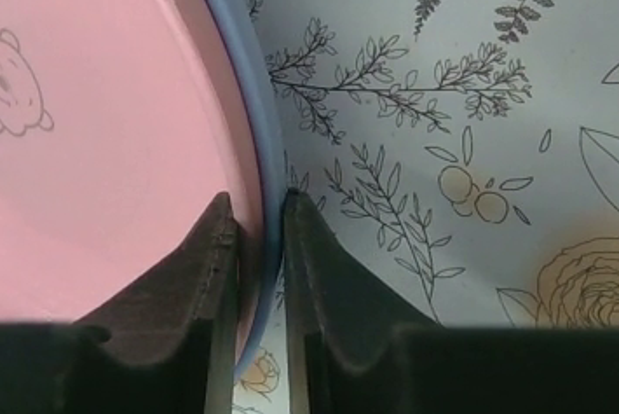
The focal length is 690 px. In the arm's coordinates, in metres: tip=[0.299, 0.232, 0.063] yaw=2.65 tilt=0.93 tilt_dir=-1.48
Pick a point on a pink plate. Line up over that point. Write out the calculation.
Pink plate: at (21, 121)
Going straight down, the gripper lands at: (371, 169)
Gap right in the image ≈ -0.078 m
Gap up in the image ≈ 0.013 m
Image right, in the arm's axes = (cos(yaw), sin(yaw)) = (cos(2.65), sin(2.65)) = (-0.882, 0.472)
Image up, in the arm's axes = (-sin(yaw), cos(yaw)) = (-0.472, -0.882)
Move = gap right × image right + gap up × image up = -0.078 × (-0.882, 0.472) + 0.013 × (-0.472, -0.882) = (0.063, -0.048) m
New position = tip + move = (0.299, 0.232) + (0.063, -0.048) = (0.362, 0.184) m
Length of the move = √(0.063² + (-0.048)²) = 0.079 m
Already lined up (within 0.02 m)? 0.079 ≥ 0.02, so no
